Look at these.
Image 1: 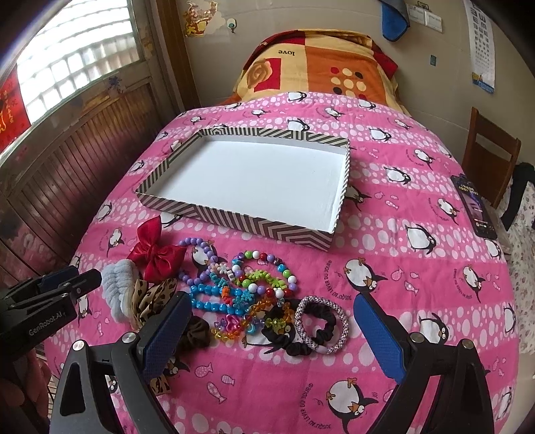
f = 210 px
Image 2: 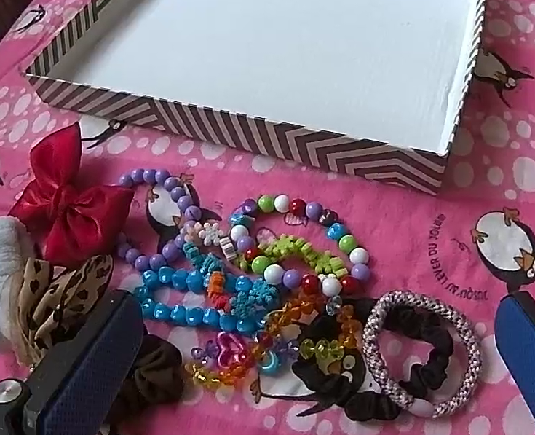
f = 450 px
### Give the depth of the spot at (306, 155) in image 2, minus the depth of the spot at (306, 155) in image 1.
-0.108 m

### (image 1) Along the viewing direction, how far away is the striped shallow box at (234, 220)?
0.252 m

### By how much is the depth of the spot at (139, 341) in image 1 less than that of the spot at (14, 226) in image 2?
0.187 m

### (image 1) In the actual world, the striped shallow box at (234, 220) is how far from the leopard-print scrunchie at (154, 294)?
0.130 m

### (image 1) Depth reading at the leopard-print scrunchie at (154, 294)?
0.190 m

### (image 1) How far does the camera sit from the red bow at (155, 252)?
0.239 m

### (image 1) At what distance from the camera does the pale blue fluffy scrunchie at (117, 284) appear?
0.199 m

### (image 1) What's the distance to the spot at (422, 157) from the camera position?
0.331 m

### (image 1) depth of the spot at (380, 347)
0.074 m

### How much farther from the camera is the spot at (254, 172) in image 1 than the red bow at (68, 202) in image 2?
0.082 m

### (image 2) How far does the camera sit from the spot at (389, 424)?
0.182 m

